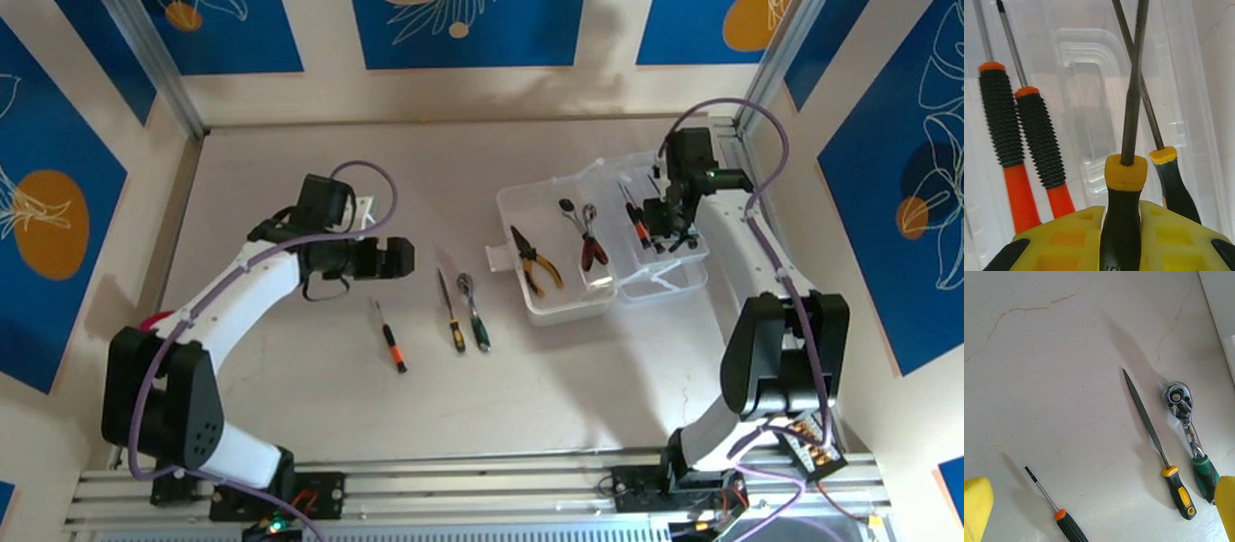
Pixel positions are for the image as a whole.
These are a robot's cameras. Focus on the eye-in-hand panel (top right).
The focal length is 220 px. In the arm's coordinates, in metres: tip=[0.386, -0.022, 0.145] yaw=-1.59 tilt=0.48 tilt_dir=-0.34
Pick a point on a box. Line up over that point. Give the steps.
Box: at (1089, 68)
Going straight down, the gripper lands at: (1119, 214)
Gap right in the image ≈ -0.009 m
Gap up in the image ≈ 0.096 m
Image right, in the arm's axes = (cos(yaw), sin(yaw)) = (cos(-1.59), sin(-1.59)) = (-0.019, -1.000)
Image up, in the arm's axes = (-sin(yaw), cos(yaw)) = (1.000, -0.019)
Move = gap right * image right + gap up * image up = -0.009 * (-0.019, -1.000) + 0.096 * (1.000, -0.019) = (0.096, 0.007) m
New position = tip + move = (0.386, -0.022) + (0.096, 0.007) = (0.482, -0.015) m
Distance to move = sqrt(0.096^2 + 0.007^2) = 0.096 m
Lined up already (within 0.02 m)? 0.096 >= 0.02, so no
